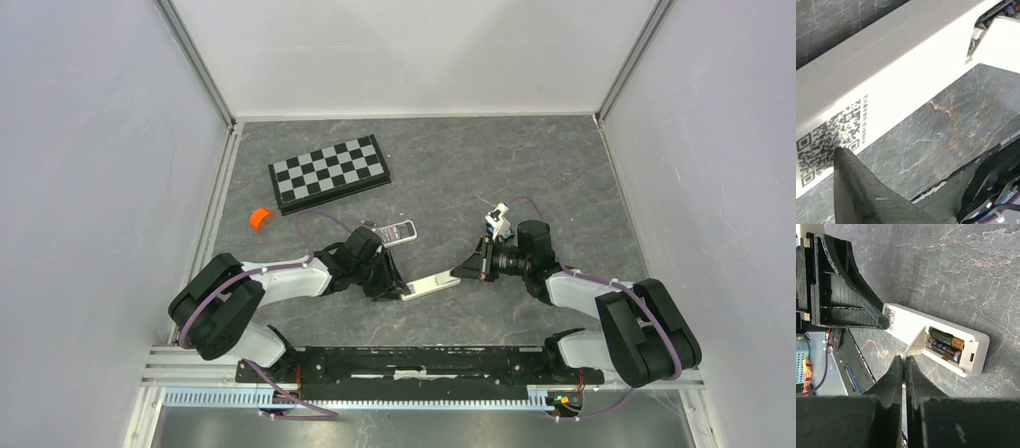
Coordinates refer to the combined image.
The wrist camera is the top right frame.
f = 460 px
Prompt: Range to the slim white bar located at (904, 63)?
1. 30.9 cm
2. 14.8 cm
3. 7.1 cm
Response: 2

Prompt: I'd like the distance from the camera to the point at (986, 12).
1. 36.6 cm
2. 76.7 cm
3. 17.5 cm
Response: 3

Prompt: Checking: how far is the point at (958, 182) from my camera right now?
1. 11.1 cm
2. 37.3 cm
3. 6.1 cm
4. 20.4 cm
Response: 2

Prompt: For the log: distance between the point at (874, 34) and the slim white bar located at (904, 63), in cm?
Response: 1.4 cm

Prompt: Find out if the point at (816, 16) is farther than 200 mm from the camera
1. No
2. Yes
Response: 1

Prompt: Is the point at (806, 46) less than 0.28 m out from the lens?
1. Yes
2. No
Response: 1

